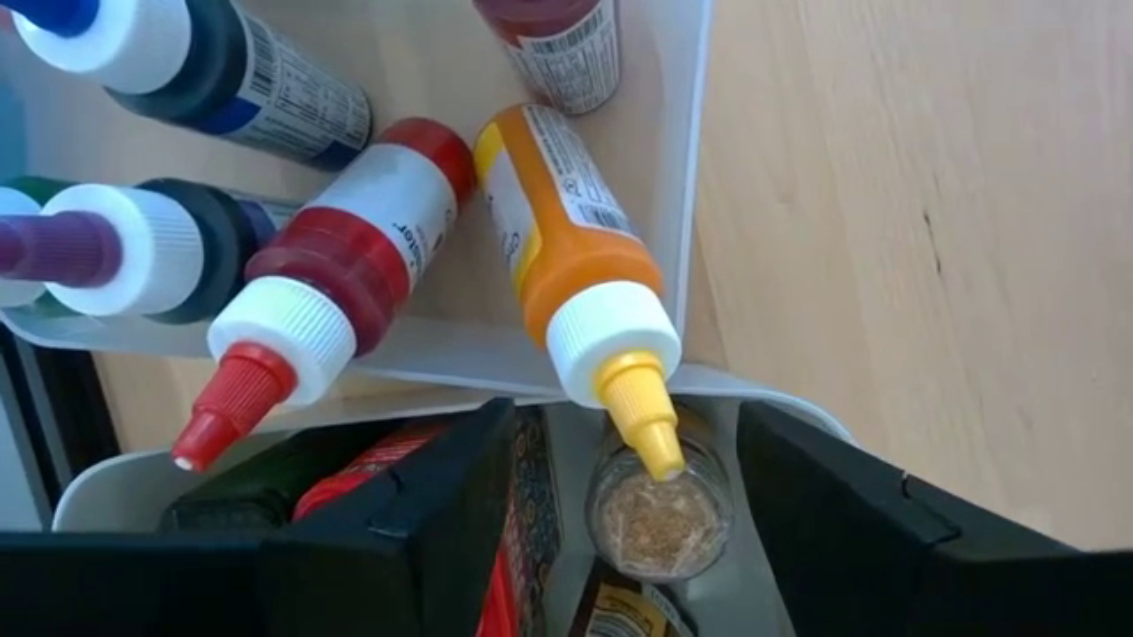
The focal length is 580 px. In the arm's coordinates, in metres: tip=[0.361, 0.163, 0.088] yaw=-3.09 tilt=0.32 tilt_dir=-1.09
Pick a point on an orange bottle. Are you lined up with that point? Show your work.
Orange bottle: pixel (588, 283)
Spot straight below the gripper: (624, 424)
Error right in the image ≈ -0.009 m
Error up in the image ≈ 0.027 m
Image right, in the arm's axes = (cos(yaw), sin(yaw)) = (cos(-3.09), sin(-3.09)) = (-0.999, -0.052)
Image up, in the arm's axes = (-sin(yaw), cos(yaw)) = (0.052, -0.999)
Move = error right * image right + error up * image up = -0.009 * (-0.999, -0.052) + 0.027 * (0.052, -0.999) = (0.010, -0.027) m
Target = tip + move = (0.361, 0.163) + (0.010, -0.027) = (0.371, 0.136) m
Distance to move = sqrt(0.010^2 + (-0.027)^2) = 0.029 m
Lined up (within 0.02 m)? 0.029 >= 0.02, so no
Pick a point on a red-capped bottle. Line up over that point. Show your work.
Red-capped bottle: pixel (337, 271)
Spot straight below the gripper: (624, 424)
Error right in the image ≈ -0.065 m
Error up in the image ≈ 0.030 m
Image right, in the arm's axes = (cos(yaw), sin(yaw)) = (cos(-3.09), sin(-3.09)) = (-0.999, -0.052)
Image up, in the arm's axes = (-sin(yaw), cos(yaw)) = (0.052, -0.999)
Move = error right * image right + error up * image up = -0.065 * (-0.999, -0.052) + 0.030 * (0.052, -0.999) = (0.066, -0.027) m
Target = tip + move = (0.361, 0.163) + (0.066, -0.027) = (0.427, 0.136) m
Distance to move = sqrt(0.066^2 + (-0.027)^2) = 0.071 m
Lined up already (within 0.02 m)? 0.071 >= 0.02, so no
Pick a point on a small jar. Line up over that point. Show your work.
Small jar: pixel (659, 522)
Spot straight below the gripper: (624, 424)
Error right in the image ≈ 0.006 m
Error up in the image ≈ -0.032 m
Image right, in the arm's axes = (cos(yaw), sin(yaw)) = (cos(-3.09), sin(-3.09)) = (-0.999, -0.052)
Image up, in the arm's axes = (-sin(yaw), cos(yaw)) = (0.052, -0.999)
Move = error right * image right + error up * image up = 0.006 * (-0.999, -0.052) + (-0.032) * (0.052, -0.999) = (-0.008, 0.032) m
Target = tip + move = (0.361, 0.163) + (-0.008, 0.032) = (0.353, 0.195) m
Distance to move = sqrt((-0.008)^2 + 0.032^2) = 0.033 m
Lined up already (within 0.02 m)? 0.033 >= 0.02, so no
